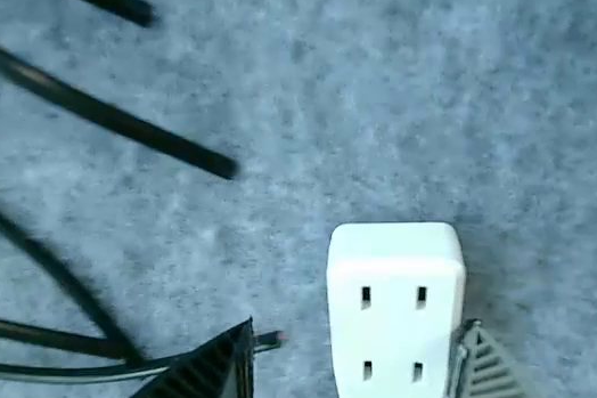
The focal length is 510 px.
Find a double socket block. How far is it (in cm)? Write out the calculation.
Position in the image: (394, 278)
Edges: (329, 322), (460, 322)
Apparent size = 460 - 329 = 131 px
Physical size ≈ 2.9 cm
Depth = focal length · physical size / apparent size = 510 · 2.9 / 131 = 11.3 cm
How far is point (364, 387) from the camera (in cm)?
12.9
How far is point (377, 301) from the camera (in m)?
0.115
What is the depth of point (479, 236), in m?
0.128
